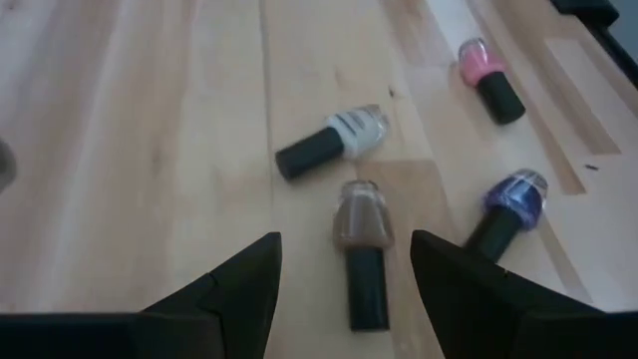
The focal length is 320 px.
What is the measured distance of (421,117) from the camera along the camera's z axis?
207mm

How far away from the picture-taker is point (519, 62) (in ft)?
0.838

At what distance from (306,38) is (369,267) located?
16.8 centimetres

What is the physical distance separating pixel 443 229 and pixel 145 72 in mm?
193

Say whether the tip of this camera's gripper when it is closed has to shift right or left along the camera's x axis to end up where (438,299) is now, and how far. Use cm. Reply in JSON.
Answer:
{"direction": "right", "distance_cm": 2.2}

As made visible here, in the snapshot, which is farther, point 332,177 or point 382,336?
point 332,177

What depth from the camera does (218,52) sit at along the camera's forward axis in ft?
0.683

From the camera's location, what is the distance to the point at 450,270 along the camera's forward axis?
81 millimetres

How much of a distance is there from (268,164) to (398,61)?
0.128 meters

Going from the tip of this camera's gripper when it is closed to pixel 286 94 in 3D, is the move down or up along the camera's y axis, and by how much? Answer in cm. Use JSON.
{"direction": "up", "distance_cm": 7.4}

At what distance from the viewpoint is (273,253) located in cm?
9.0

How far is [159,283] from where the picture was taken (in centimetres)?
13.6

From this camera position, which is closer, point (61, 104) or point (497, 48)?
point (61, 104)

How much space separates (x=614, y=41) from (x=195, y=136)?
1.155 ft

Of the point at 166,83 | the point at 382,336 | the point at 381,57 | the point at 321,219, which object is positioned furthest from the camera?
the point at 381,57

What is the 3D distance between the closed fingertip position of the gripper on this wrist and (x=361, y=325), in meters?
0.043

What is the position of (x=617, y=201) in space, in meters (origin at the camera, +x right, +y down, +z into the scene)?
(0.186, 0.012, 0.200)

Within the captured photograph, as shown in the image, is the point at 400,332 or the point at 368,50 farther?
the point at 368,50

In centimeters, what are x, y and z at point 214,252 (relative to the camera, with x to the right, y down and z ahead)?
(-4.8, 3.2, 14.6)

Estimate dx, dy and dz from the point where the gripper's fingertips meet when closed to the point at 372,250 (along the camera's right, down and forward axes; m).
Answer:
(0.012, 0.011, 0.032)

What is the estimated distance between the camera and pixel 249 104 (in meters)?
0.191

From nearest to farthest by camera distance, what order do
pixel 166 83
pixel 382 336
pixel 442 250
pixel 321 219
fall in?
pixel 442 250 → pixel 382 336 → pixel 321 219 → pixel 166 83

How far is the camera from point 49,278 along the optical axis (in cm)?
13.1

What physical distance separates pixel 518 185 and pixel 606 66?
201 mm

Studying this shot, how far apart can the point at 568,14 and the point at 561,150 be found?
0.575 ft

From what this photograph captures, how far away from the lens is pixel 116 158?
16.1 centimetres

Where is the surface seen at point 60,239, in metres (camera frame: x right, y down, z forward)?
(-0.113, 0.025, 0.138)
